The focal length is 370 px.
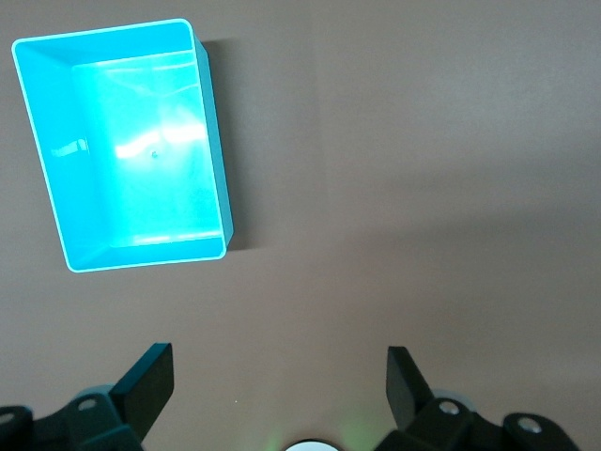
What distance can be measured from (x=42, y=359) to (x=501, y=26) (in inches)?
38.58

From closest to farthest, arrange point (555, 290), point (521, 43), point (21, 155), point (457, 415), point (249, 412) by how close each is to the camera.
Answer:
point (457, 415)
point (521, 43)
point (21, 155)
point (555, 290)
point (249, 412)

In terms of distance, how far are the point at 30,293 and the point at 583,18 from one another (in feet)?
3.334

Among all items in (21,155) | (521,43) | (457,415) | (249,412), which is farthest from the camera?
(249,412)

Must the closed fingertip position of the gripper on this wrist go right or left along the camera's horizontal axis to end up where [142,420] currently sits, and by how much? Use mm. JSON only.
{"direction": "left", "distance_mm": 45}

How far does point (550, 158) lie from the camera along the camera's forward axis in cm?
58.6

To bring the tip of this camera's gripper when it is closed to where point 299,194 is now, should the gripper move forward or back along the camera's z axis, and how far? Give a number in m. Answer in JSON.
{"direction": "forward", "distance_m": 0.442}

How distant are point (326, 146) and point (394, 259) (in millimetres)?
227

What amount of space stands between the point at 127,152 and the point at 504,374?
30.83 inches

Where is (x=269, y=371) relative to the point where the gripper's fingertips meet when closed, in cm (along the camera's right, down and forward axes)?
(-5.3, 20.6, 52.1)

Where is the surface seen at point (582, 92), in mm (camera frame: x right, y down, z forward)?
(435, -213, 562)

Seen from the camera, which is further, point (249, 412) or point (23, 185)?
point (249, 412)

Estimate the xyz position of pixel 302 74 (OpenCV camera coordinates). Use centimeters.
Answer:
(-0.1, -24.0, 56.4)

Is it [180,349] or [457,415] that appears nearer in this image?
[457,415]

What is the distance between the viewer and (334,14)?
0.543 metres

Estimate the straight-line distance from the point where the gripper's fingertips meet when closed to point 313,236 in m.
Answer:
0.462

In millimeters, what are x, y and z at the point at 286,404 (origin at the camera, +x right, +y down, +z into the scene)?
(-32, 338, 701)

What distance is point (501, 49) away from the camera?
550 millimetres

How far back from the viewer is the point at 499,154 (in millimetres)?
586

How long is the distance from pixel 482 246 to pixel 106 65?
0.682 metres

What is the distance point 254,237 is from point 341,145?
211 millimetres

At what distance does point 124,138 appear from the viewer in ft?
1.941

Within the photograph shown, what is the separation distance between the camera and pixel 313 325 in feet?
2.170

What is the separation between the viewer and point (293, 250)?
630 mm

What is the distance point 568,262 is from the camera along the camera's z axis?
62.6 centimetres

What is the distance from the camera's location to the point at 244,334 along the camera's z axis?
2.192 ft
